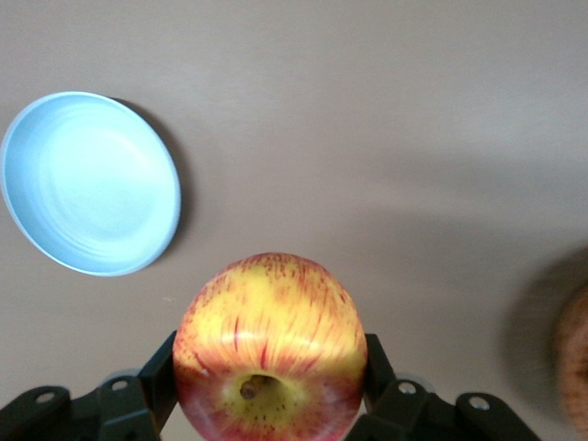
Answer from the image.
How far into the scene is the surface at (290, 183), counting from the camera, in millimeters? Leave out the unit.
378
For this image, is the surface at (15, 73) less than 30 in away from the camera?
Yes.
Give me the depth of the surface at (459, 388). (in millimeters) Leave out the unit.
425
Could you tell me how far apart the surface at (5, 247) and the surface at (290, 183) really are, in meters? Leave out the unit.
0.357
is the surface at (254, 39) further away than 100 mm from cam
Yes.
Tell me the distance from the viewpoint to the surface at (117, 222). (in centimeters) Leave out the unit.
39.8
